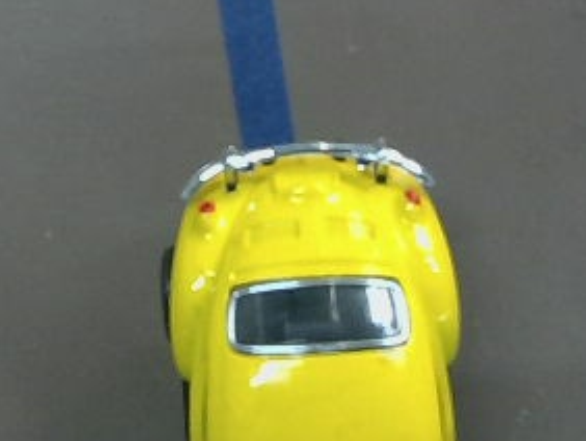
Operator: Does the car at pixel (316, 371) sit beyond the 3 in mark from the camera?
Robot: yes
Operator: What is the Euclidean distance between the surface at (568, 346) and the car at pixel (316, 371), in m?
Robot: The distance is about 0.077 m.
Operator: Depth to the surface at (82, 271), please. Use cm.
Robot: Its depth is about 18.4 cm.
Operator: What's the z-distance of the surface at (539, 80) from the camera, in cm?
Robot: Around 18.2 cm.
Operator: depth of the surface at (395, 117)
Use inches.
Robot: About 7.2 in.
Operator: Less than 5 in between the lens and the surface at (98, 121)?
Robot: no
